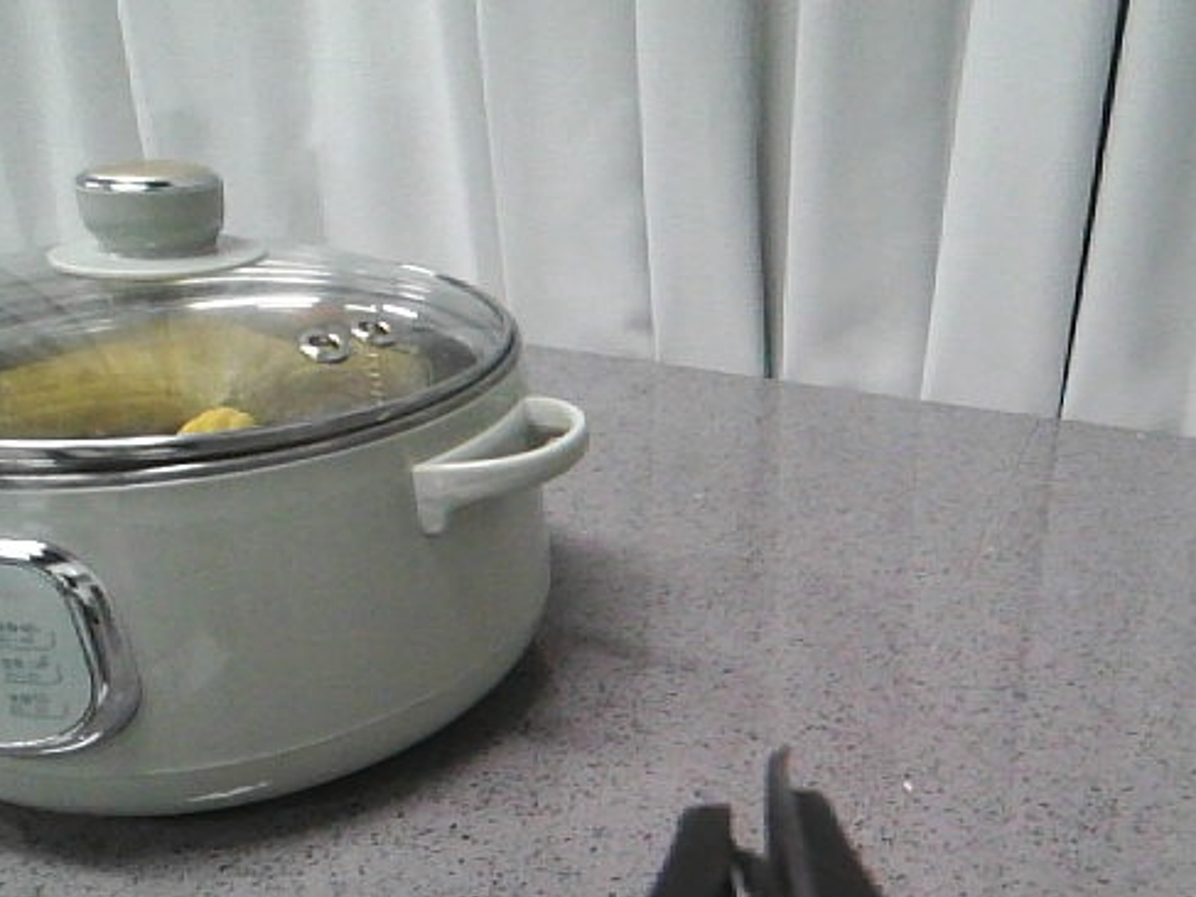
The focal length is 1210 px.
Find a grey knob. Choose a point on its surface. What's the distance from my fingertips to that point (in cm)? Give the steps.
Where the fingertips would meet: at (768, 893), depth ≈ 11.7 cm
Grey knob: at (141, 207), depth ≈ 45.9 cm
Forward = object depth - fingertip depth = 45.9 - 11.7 = 34.2 cm
Right of the fingertips ≈ -22.7 cm
Down from the fingertips ≈ -16.5 cm
Total distance = √(forward² + right² + down²) = √(34.2² + (-22.7)² + (-16.5)²) = 44.2 cm
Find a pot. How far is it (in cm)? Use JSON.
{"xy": [256, 468], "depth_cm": 35.3}
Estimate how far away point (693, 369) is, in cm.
84.8
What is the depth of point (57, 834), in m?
0.410
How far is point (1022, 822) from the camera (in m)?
0.426
